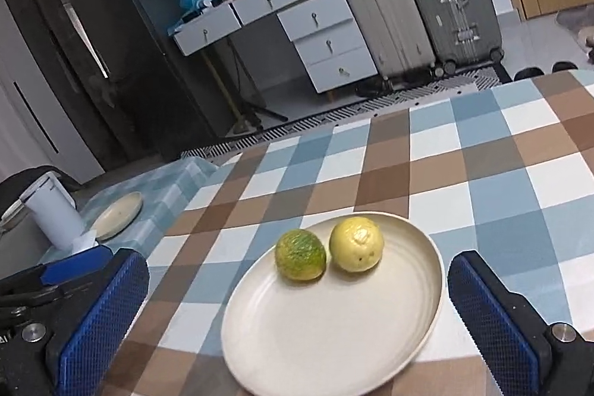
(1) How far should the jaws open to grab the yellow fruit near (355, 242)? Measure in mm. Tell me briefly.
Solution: Roughly 49 mm.
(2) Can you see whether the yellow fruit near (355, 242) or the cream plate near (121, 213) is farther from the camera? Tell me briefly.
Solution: The cream plate is more distant.
